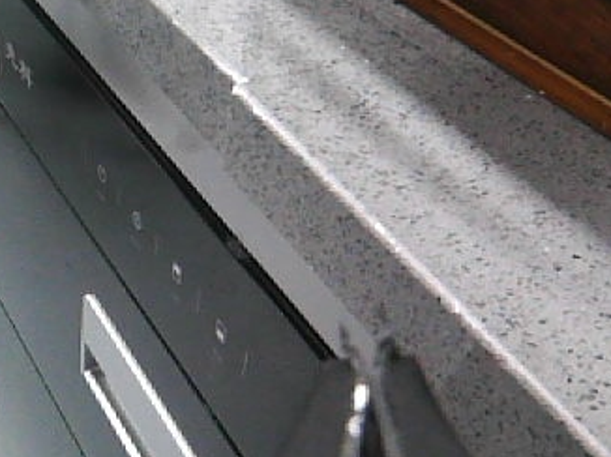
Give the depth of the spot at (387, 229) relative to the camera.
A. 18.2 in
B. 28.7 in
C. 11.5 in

C.

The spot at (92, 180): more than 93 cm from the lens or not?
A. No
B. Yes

A.

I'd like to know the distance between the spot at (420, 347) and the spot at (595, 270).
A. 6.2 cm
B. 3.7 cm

A.

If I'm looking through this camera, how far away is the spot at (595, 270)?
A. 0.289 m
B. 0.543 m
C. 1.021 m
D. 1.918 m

A.

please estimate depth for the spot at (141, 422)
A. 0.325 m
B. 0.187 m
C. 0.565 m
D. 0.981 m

C.

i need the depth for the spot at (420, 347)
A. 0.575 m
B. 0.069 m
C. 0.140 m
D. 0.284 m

D.

